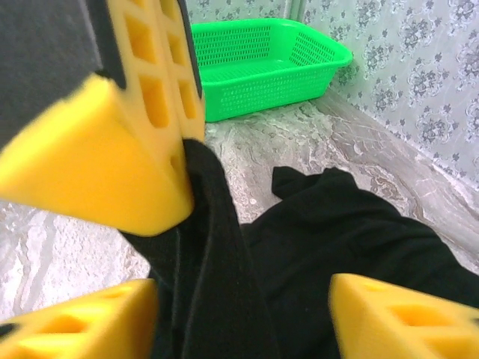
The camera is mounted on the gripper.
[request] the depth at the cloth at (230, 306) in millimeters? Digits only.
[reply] 73
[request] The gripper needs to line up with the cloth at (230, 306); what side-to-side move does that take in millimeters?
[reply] left 4
